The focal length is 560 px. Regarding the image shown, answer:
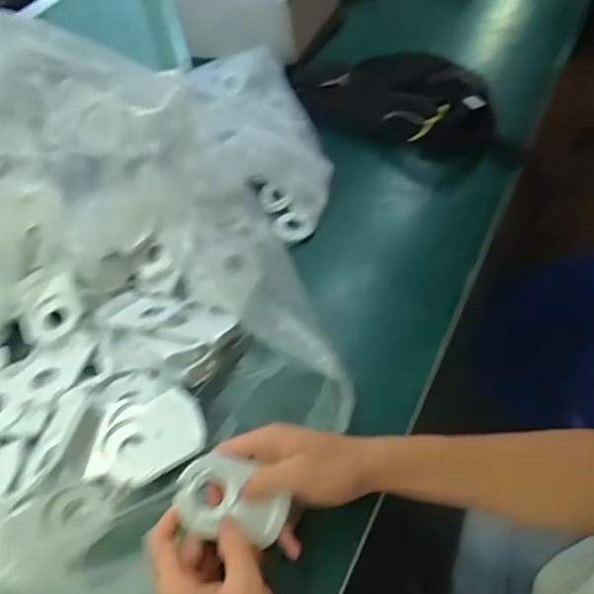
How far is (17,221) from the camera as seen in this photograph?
1.899ft

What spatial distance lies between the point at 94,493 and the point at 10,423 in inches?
4.26

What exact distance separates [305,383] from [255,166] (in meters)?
0.272

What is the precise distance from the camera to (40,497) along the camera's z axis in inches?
17.19

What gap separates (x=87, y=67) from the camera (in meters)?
0.629

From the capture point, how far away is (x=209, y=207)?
618mm

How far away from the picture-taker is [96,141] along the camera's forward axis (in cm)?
61.4

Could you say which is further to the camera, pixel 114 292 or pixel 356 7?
pixel 356 7

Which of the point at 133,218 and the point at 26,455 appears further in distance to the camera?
the point at 133,218

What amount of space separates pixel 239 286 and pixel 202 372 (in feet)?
0.397

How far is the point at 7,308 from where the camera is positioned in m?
0.555

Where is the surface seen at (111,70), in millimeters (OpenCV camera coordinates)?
(-212, -258, 633)

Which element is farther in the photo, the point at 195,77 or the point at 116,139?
the point at 195,77

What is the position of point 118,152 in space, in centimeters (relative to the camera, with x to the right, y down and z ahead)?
(-19.7, -16.0, 61.5)

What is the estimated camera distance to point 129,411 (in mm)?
472

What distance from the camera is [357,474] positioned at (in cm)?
41.2

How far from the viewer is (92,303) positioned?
1.831ft

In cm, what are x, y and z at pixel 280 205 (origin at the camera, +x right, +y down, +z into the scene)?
(-1.9, -10.9, 66.4)

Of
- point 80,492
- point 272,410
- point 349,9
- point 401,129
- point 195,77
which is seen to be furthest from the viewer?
point 349,9

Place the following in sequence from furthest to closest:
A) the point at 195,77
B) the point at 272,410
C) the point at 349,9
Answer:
the point at 349,9 > the point at 195,77 > the point at 272,410

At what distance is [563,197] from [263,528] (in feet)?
3.896

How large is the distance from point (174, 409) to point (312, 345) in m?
0.135

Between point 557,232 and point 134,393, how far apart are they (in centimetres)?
119.7
